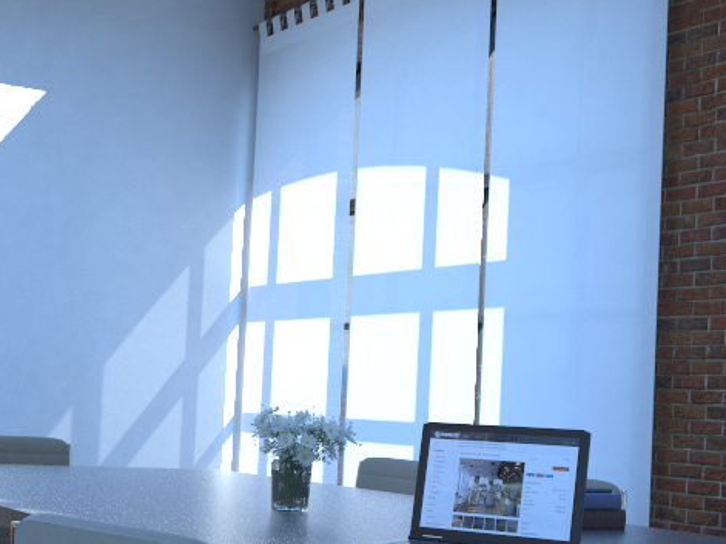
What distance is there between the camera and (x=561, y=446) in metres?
2.94

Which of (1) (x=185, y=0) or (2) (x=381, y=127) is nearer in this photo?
(2) (x=381, y=127)

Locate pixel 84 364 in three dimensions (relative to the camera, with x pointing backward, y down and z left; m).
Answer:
(-8.81, 0.60, 1.82)

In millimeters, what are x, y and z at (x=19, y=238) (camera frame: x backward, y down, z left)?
(-8605, -219, 2195)

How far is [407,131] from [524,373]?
178 centimetres

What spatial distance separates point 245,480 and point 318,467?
3.05 m

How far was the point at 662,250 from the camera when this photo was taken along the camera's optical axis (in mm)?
6433

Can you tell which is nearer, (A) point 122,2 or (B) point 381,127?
(B) point 381,127

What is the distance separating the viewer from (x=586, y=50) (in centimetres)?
688

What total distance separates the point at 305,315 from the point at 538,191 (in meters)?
2.23

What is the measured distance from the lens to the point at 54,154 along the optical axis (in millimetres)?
8782

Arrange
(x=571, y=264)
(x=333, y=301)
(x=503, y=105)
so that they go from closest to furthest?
1. (x=571, y=264)
2. (x=503, y=105)
3. (x=333, y=301)

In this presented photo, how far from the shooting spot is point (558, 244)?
22.6 feet

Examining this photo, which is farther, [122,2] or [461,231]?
[122,2]

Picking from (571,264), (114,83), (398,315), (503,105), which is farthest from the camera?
(114,83)

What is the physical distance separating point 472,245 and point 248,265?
8.28 feet

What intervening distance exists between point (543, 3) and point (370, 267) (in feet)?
6.28

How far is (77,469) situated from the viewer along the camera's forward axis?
559cm

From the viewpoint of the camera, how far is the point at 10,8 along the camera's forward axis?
8672 millimetres

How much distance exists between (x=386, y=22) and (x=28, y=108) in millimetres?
2351

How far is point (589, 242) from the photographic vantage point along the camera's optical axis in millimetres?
6716

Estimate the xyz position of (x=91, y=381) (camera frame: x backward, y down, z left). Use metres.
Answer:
(-8.83, 0.72, 1.78)

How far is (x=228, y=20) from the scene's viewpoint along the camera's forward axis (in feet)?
31.4
